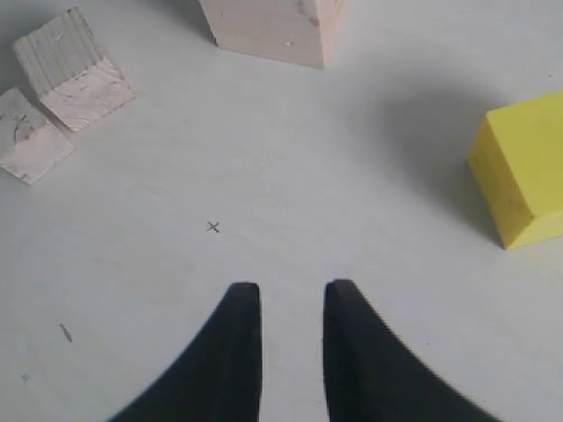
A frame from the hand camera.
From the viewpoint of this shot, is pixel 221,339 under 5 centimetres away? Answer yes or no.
No.
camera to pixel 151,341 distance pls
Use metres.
0.336
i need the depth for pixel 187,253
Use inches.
13.8
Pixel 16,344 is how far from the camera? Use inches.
13.7
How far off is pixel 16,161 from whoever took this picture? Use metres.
0.354
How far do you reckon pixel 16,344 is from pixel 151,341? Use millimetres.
85
